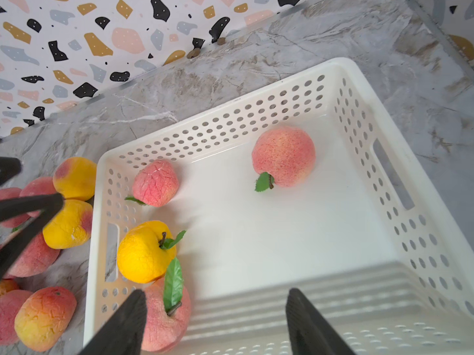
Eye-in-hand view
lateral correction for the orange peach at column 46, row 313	Left
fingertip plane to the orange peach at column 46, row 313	0.115 m
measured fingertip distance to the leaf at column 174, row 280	0.162 m
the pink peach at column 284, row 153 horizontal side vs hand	Right
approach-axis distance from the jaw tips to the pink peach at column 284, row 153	0.160 m
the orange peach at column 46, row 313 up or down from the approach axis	Down
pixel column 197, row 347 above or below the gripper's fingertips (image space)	Below
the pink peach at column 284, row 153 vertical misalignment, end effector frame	0.002 m up
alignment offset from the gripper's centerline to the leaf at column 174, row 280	0.047 m left, then 0.115 m down
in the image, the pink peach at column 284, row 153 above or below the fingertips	Above
